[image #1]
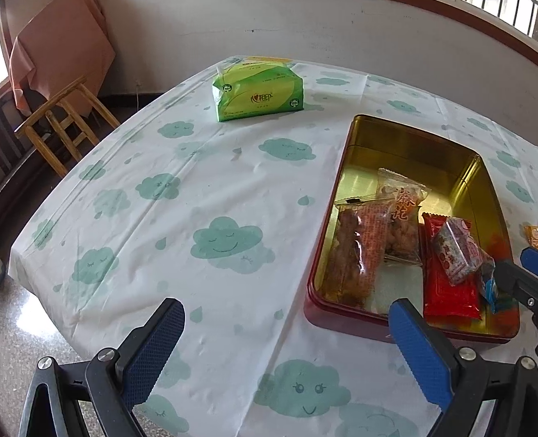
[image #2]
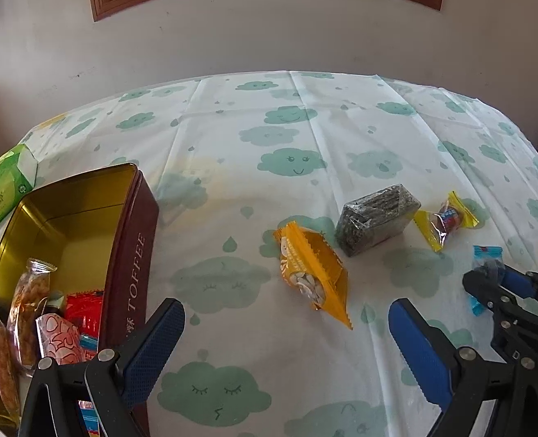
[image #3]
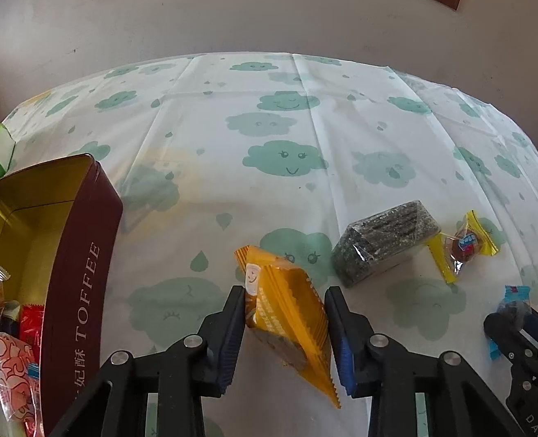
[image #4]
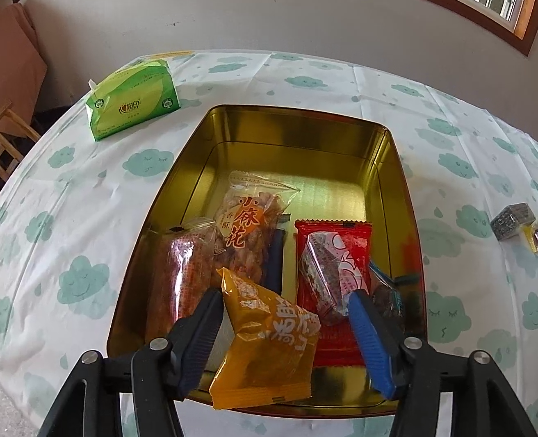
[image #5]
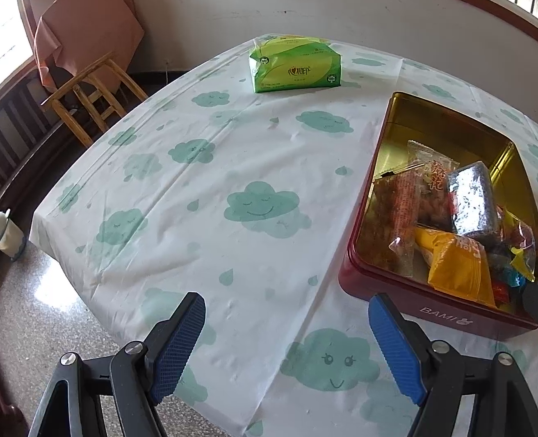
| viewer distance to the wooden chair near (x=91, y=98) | 30.2in |
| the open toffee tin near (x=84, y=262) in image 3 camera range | 4.6in |
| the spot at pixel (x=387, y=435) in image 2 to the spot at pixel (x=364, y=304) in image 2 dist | 3.8in |
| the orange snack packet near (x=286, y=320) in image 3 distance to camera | 3.3in |
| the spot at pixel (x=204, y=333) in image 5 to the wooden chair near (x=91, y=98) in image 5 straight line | 42.6in |
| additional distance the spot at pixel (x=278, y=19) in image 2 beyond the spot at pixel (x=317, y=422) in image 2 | 26.9in |
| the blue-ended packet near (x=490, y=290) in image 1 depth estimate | 5.7in |
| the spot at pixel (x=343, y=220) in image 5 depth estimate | 8.3in |
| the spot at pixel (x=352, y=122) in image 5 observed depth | 11.4in |
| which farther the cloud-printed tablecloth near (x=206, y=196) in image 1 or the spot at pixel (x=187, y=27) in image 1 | The spot at pixel (x=187, y=27) in image 1 |
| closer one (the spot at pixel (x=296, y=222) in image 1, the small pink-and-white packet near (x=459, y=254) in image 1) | The small pink-and-white packet near (x=459, y=254) in image 1 |
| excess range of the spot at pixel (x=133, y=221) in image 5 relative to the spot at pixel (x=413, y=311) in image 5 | 3.4in |
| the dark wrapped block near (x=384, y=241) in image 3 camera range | 4.8in |
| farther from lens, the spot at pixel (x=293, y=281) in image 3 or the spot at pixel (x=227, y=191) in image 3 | The spot at pixel (x=227, y=191) in image 3 |
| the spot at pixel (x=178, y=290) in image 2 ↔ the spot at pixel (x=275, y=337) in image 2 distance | 3.0in |
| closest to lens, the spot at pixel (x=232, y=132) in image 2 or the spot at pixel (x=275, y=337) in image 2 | The spot at pixel (x=275, y=337) in image 2 |
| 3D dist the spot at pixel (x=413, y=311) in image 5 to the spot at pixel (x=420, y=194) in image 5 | 3.4in |
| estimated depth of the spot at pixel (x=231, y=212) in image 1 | 9.9in |
